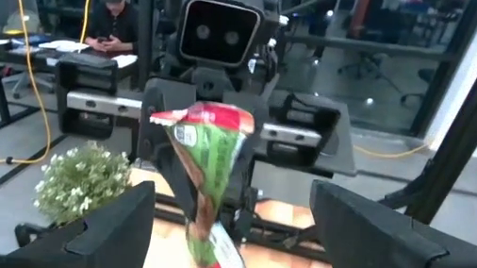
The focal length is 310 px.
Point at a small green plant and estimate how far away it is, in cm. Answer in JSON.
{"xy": [86, 175], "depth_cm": 58.4}
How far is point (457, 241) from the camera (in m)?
0.062
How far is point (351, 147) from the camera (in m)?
1.047
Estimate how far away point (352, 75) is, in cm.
338.1
